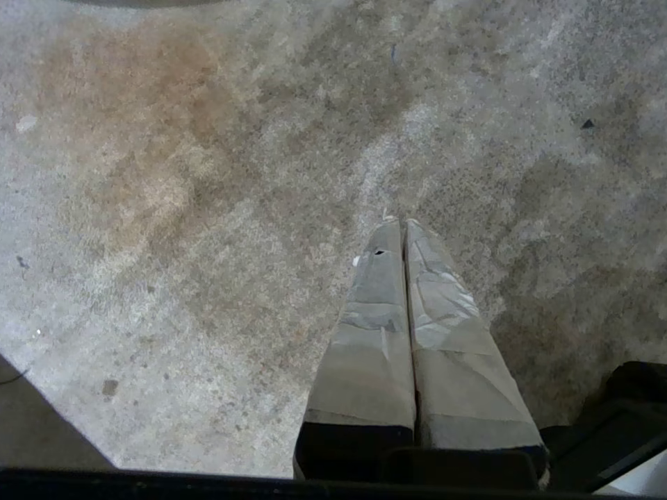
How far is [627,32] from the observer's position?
20.38 inches

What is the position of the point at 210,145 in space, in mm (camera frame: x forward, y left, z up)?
(556, 148, 127)

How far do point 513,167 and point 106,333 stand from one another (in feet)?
1.78

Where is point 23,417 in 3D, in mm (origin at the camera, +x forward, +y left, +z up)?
(587, 393, -214)

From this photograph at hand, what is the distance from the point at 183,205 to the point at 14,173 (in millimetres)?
215

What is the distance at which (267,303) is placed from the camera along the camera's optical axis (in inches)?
22.01

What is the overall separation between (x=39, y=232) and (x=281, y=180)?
1.009ft

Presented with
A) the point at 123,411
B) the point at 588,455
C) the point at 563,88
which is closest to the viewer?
the point at 588,455

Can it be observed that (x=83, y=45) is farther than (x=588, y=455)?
Yes

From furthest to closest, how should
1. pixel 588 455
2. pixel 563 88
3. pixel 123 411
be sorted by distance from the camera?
1. pixel 123 411
2. pixel 563 88
3. pixel 588 455

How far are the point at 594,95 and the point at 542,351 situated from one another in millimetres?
317

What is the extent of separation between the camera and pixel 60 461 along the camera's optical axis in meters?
0.58

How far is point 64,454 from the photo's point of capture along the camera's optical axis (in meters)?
0.59

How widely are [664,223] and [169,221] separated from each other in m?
0.60

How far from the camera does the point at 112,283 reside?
0.57m

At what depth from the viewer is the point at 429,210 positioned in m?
0.54

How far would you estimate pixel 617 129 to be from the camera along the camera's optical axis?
1.716 feet

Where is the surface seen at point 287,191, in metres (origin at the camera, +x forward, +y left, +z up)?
(0.552, 0.056, 0.071)

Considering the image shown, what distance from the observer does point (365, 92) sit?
1.776ft

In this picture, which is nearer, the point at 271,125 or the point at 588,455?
the point at 588,455

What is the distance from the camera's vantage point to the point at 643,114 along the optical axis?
0.52 metres

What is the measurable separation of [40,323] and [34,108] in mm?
266
